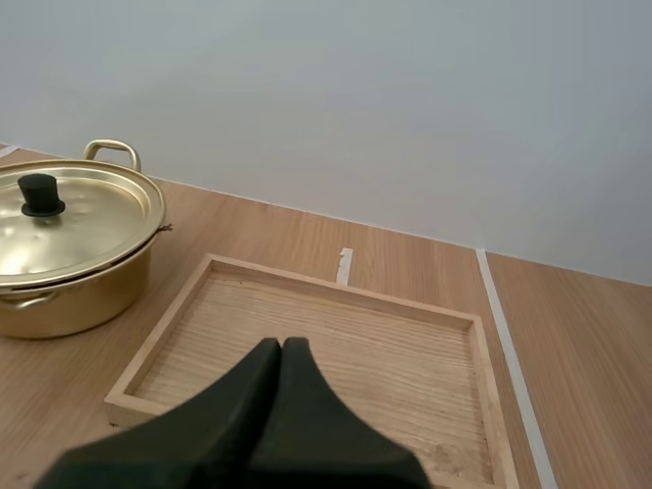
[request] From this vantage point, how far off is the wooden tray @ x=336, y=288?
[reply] 360mm
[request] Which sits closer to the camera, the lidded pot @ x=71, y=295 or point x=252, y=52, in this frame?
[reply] the lidded pot @ x=71, y=295
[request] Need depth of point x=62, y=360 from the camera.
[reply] 284mm
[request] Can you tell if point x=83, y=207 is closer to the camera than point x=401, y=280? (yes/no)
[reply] yes
